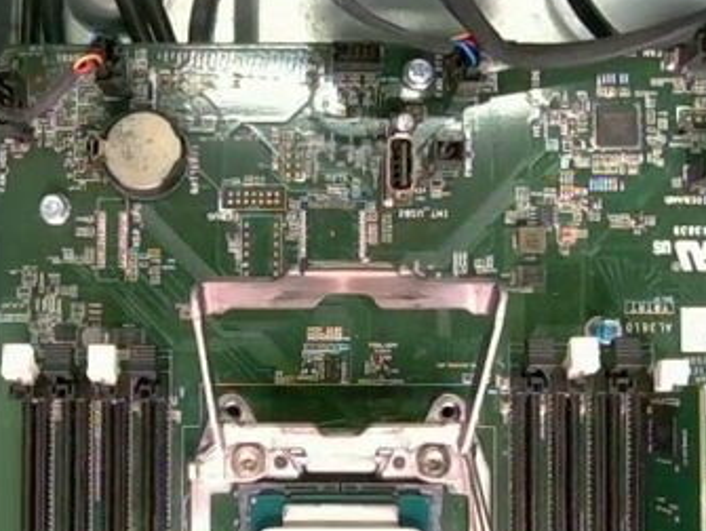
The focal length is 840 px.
pixel column 616, row 289 depth estimate: 219 millimeters
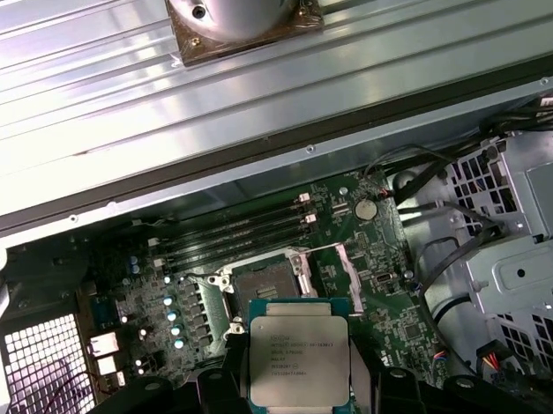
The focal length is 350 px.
pixel column 466, row 280 depth estimate: 259 millimeters
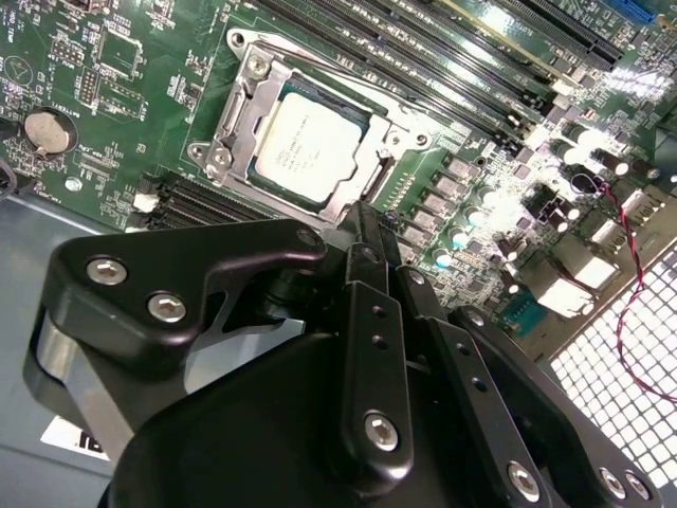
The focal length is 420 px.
pixel column 87, row 323 depth estimate: 66 millimeters
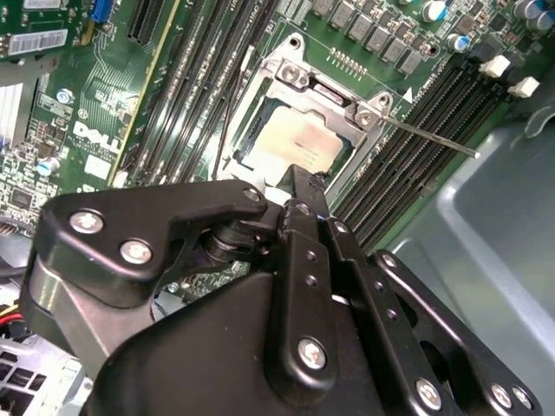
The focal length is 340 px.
pixel column 414, row 345 depth estimate: 78 millimeters
